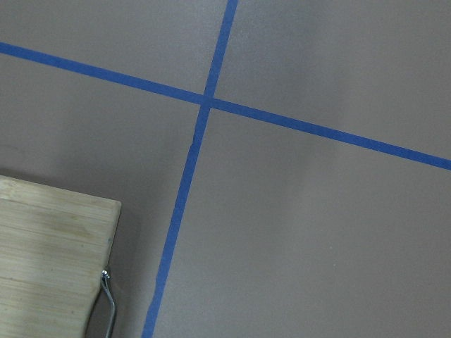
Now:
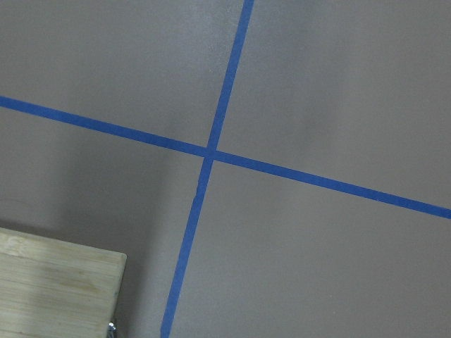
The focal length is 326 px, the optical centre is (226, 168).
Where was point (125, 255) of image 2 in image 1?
[119, 202]
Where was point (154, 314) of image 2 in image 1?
[150, 264]
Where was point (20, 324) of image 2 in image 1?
[11, 270]
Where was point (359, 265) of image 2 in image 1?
[360, 216]
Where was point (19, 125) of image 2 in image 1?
[12, 71]
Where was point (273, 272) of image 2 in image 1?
[271, 222]
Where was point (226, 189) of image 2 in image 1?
[223, 138]
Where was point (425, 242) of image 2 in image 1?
[426, 194]
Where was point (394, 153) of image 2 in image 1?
[394, 104]
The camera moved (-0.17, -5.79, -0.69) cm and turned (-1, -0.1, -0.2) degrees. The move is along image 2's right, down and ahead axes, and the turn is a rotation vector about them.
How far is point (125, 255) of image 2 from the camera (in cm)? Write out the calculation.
Match in image 1: (119, 202)
Lens distortion: small
Corrected for the turn = (119, 202) rotated by (1, 0.1, 0.2) degrees = (120, 196)
Shift in y = 196 - 255 = -59 px
Pixels from centre = 196 - 168 = 28 px
Depth = (focal length × move down - pixels from centre × move ahead) / shift = (326 × (-5.79) - 28 × (-0.69)) / (-59) = (-1887.54 - (-19.32)) / (-59) = -1868.22 / (-59) = 31.7 cm
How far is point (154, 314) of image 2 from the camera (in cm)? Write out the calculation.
Match in image 1: (150, 264)
Lens distortion: small
Corrected for the turn = (150, 264) rotated by (1, 0.1, 0.2) degrees = (151, 258)
Shift in y = 258 - 314 = -56 px
Pixels from centre = 258 - 168 = 90 px
Depth = (focal length × move down - pixels from centre × move ahead) / shift = (326 × (-5.79) - 90 × (-0.69)) / (-56) = (-1887.54 - (-62.1)) / (-56) = -1825.44 / (-56) = 32.6 cm
